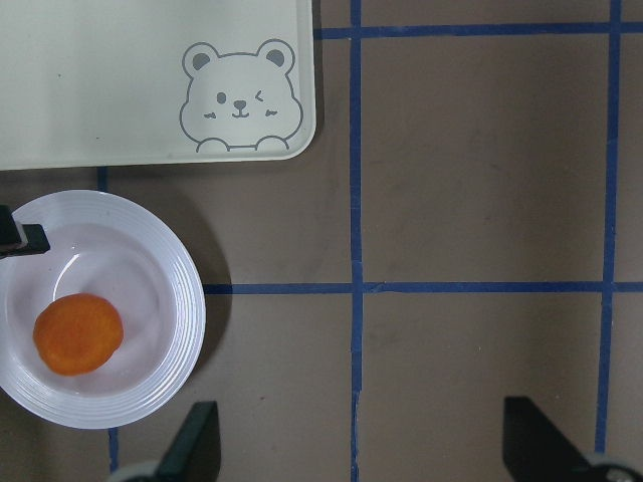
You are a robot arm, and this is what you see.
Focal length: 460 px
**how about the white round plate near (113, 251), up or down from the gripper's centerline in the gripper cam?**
up

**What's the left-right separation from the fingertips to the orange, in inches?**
left: 9.1

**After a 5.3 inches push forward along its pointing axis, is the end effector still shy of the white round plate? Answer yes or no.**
yes

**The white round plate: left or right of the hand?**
left

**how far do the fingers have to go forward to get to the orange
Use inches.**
9.9

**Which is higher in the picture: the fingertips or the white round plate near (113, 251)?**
the white round plate near (113, 251)

